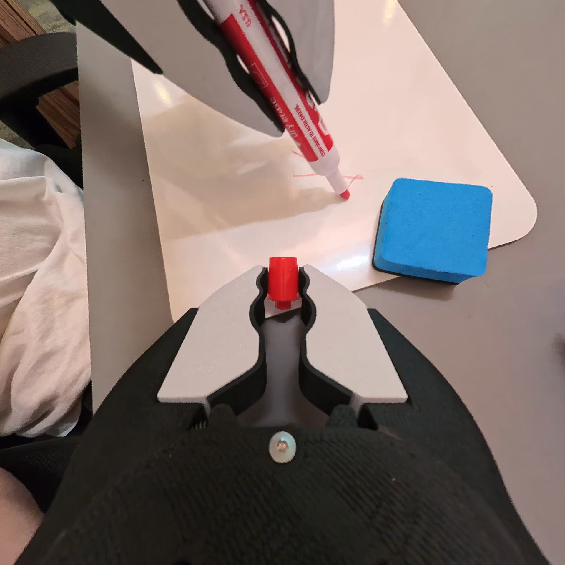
1. Please report the distance between the lens and point <148, 254>. Give it in cm.
From the viewpoint of this photo, point <148, 254> is 17.0 cm away.
2. How far away does point <564, 523> sit from the point where this was shot? Give it in cm.
The depth of point <564, 523> is 10.5 cm.
3. As seen in the photo, which lies farther from the camera: point <335, 332> or point <390, 291>?
When point <335, 332> and point <390, 291> are compared by camera distance, the farther is point <390, 291>.
4. What's the straight distance from point <564, 523> over to point <148, 254>? Give it in cm.
From point <564, 523> to point <148, 254> it is 26.4 cm.
5. Find which of point <194, 281> and point <182, 18> lies farther from the camera.
Between point <182, 18> and point <194, 281>, the one that lies farther from the camera is point <194, 281>.
6. Say the depth of point <238, 52>. Give it in cm.
Looking through the camera, point <238, 52> is about 9.3 cm away.
